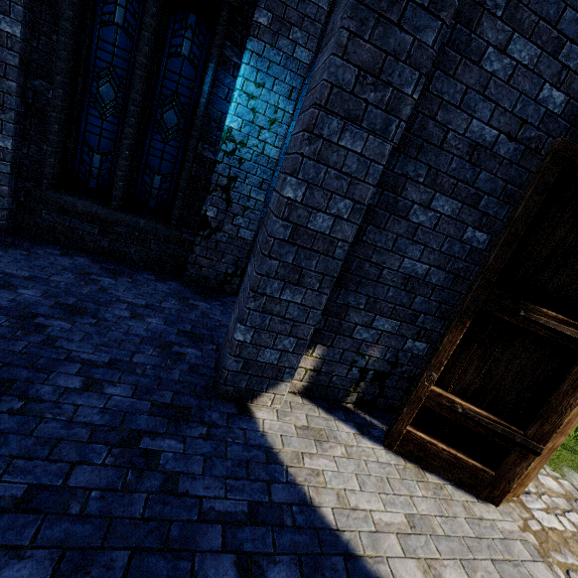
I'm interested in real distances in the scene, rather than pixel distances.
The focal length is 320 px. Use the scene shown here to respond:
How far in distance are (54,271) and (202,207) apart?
8.19 ft

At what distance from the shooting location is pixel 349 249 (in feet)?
11.2

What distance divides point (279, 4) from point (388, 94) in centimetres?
345

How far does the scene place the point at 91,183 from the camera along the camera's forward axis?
229 inches

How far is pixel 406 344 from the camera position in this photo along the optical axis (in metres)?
4.01

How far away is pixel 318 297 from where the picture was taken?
128 inches

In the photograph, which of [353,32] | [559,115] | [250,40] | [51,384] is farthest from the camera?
[250,40]

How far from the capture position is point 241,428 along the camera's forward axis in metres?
3.22

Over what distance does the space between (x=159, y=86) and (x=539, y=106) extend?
545 cm

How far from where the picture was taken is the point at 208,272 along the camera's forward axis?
19.9ft

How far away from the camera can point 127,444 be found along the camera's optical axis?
265 cm

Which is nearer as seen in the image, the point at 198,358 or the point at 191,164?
the point at 198,358

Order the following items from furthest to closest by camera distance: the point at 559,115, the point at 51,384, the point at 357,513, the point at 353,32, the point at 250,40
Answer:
the point at 250,40, the point at 559,115, the point at 51,384, the point at 357,513, the point at 353,32

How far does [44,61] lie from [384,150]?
17.5ft

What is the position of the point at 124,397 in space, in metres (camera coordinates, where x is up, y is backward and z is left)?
(-1.04, -3.09, 1.57)

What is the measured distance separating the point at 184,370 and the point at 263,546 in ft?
6.63

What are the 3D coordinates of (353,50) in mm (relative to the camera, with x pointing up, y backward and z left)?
(1876, -2512, -509)

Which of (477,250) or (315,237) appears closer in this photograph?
(315,237)

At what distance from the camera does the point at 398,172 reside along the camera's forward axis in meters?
3.20

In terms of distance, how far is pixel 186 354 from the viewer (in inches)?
160

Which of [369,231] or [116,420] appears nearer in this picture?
[116,420]

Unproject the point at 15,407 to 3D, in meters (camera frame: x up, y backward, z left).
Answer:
(-0.96, -2.63, 2.20)

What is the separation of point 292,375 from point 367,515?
146 cm
